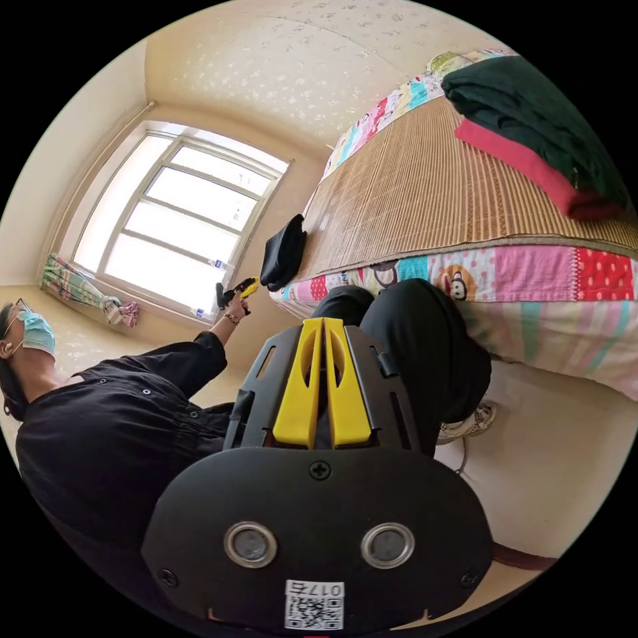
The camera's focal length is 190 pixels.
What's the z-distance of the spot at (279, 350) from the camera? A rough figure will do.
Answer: 93 mm
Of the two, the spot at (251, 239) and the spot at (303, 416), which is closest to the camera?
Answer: the spot at (303, 416)
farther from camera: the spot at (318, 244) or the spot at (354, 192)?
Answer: the spot at (318, 244)
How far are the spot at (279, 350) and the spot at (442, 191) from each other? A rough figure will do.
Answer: 374 mm
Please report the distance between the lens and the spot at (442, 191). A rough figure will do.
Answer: 247 mm
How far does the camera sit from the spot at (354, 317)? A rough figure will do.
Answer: 344 mm
